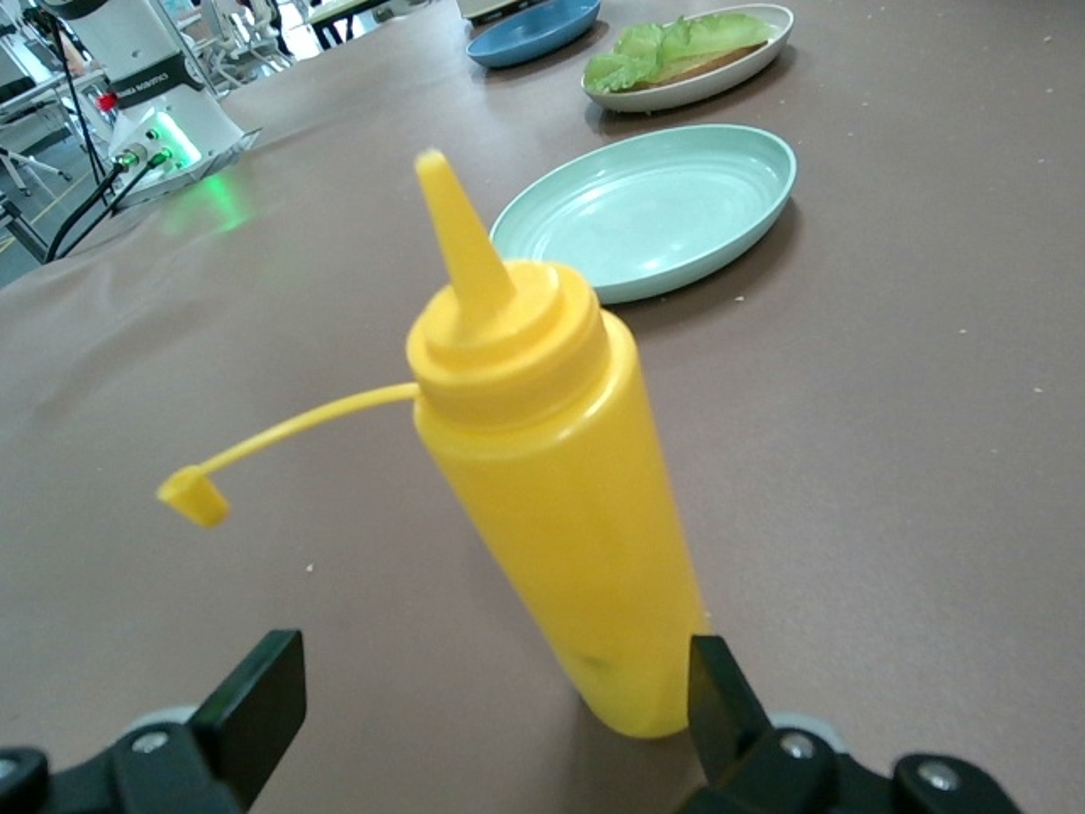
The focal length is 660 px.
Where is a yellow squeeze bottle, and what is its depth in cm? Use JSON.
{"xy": [533, 414], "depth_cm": 11.4}
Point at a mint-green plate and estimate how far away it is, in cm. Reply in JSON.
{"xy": [650, 212], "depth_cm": 43.8}
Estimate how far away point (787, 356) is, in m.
0.31
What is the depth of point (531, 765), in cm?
21.0
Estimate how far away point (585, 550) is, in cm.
13.5
